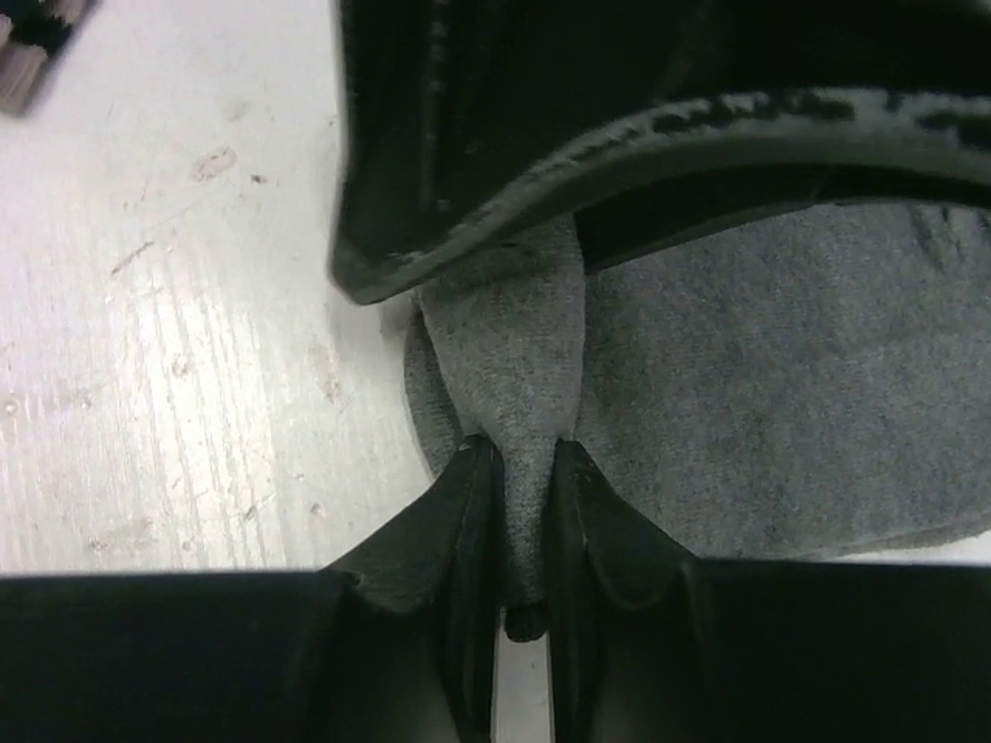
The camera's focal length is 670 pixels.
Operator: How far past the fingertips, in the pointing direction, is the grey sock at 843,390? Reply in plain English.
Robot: Ignoring sideways offset, the grey sock at 843,390 is ahead of the fingertips along the tool axis by 0.024 m.
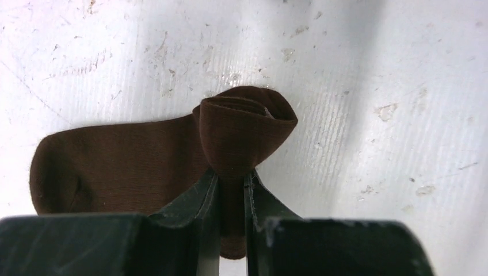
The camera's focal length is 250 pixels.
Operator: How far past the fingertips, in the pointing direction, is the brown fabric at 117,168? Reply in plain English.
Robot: Ignoring sideways offset, the brown fabric at 117,168 is ahead of the fingertips along the tool axis by 0.012 m.
